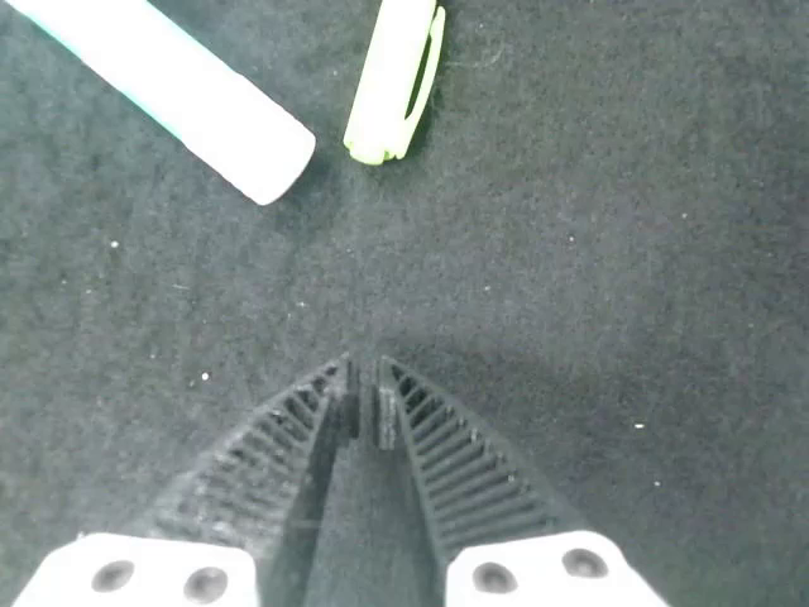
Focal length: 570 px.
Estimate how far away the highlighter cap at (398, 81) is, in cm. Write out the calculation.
Real span ≈ 1.8 cm
Endpoints: (361, 71), (431, 90)
Span in the image = sqrt((431 - 361)^2 + (90 - 71)^2) = 73 px
Depth = focal length * real span / span in the image = 570 * 1.8 / 73 = 14.1 cm
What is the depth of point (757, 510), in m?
0.144
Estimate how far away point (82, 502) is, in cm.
14.5
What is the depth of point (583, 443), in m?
0.145
